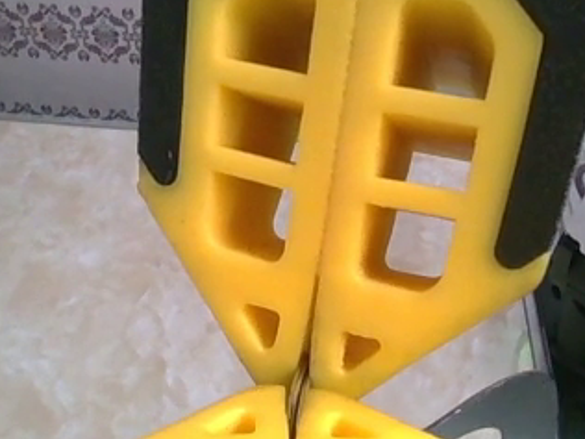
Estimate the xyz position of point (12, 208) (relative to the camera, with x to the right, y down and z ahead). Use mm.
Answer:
(-269, -11, 698)

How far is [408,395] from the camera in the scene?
553mm

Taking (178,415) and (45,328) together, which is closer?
(178,415)

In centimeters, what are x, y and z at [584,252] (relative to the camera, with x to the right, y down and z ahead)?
(18.8, 2.1, 47.2)

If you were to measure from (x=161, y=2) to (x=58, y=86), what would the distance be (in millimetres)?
818

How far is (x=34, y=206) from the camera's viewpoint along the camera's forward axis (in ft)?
2.297

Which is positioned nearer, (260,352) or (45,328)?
(260,352)

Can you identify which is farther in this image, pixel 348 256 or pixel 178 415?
pixel 178 415

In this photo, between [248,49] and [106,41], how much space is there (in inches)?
29.90

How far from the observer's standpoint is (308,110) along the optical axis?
0.083 m

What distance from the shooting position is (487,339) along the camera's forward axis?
59.0 centimetres

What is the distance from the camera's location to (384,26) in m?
0.078

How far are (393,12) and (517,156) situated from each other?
0.021m

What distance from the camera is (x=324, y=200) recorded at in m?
0.087

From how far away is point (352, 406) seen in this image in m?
0.087

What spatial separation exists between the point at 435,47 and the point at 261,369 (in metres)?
0.047

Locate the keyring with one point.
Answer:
[495, 417]

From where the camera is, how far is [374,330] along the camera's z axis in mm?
91
